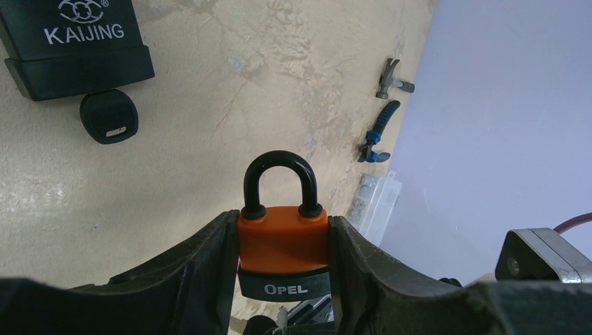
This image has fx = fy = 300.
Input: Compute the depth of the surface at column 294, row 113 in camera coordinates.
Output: Roughly 0.323 metres
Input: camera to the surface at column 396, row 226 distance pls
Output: Roughly 0.725 metres
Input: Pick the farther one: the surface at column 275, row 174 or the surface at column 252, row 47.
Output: The surface at column 275, row 174
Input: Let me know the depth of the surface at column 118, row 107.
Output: Roughly 0.160 metres
